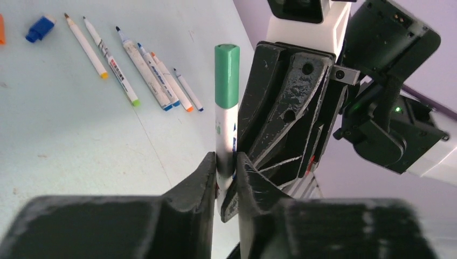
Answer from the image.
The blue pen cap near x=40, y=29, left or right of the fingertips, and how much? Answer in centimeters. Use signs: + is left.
+20.6

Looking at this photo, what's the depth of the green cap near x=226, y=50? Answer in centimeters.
10.7

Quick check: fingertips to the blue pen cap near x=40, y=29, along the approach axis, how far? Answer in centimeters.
16.7

